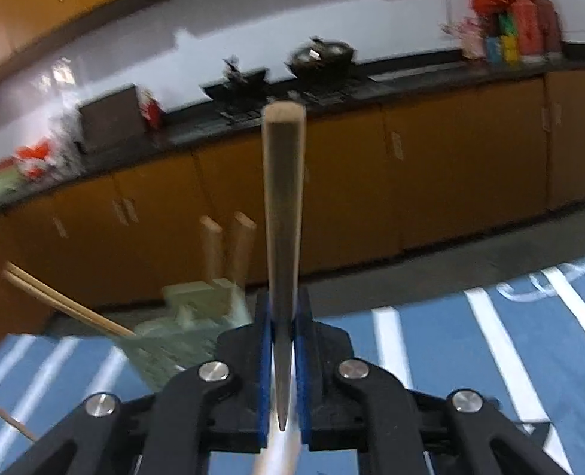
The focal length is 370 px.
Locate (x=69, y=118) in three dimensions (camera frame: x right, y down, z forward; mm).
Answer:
(-1273, -659, 1735)

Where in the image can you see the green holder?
(194, 316)

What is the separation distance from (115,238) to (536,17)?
2.263 m

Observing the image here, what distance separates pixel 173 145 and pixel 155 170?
5.31 inches

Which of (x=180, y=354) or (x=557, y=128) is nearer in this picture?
(x=180, y=354)

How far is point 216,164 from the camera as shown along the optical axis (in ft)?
4.584

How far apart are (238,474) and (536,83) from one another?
5.503 feet

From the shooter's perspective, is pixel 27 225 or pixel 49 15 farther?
pixel 27 225

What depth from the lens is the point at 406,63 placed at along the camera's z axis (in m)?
1.703

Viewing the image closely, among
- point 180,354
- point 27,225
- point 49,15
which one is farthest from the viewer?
point 27,225

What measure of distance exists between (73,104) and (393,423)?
232.0cm

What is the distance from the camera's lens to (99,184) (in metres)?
1.423

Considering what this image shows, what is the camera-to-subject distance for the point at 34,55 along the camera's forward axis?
151.2 centimetres

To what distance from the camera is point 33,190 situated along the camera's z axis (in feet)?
4.808

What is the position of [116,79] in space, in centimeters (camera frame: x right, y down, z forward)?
(-97.8, -86.7, 174.2)

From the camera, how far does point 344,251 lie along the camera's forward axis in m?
1.590

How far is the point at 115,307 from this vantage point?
1772mm

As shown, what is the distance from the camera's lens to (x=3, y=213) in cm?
146.8
